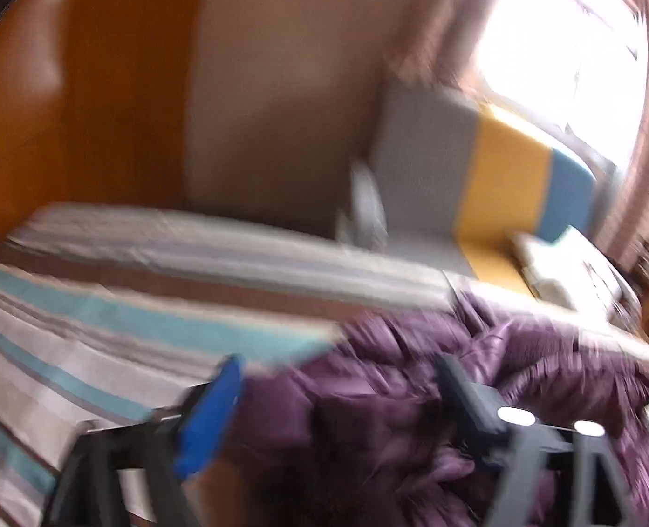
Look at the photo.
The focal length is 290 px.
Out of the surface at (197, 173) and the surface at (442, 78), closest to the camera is the surface at (442, 78).
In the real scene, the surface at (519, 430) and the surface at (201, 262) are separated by 36cm, point to point.
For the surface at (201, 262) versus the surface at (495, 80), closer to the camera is the surface at (201, 262).
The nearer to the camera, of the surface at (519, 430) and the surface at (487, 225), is the surface at (519, 430).
